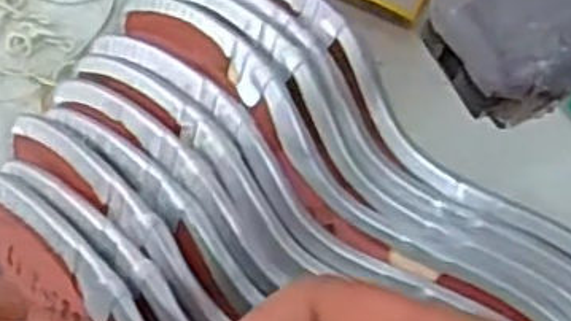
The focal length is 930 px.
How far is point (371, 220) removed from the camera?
38.3 centimetres

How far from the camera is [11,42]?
0.44 metres

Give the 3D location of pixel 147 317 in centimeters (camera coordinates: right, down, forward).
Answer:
(-5.2, 5.9, 35.1)

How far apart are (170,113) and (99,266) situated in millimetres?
70

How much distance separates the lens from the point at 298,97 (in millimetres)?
380

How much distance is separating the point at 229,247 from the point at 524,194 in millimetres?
146

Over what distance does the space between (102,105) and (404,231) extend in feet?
0.45

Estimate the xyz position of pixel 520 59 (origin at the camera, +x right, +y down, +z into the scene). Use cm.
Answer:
(6.4, -2.8, 25.7)

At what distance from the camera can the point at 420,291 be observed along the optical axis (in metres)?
0.38

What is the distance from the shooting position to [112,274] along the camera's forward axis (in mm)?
350

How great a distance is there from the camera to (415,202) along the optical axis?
392 mm

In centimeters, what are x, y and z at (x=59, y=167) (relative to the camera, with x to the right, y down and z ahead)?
(-9.3, 0.3, 38.1)

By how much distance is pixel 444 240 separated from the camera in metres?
0.39

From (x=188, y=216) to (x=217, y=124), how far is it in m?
0.04

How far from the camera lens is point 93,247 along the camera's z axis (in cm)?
35.8

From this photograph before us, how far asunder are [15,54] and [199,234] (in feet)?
0.48

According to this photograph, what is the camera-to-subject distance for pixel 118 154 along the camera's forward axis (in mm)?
377

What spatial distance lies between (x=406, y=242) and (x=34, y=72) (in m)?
0.19
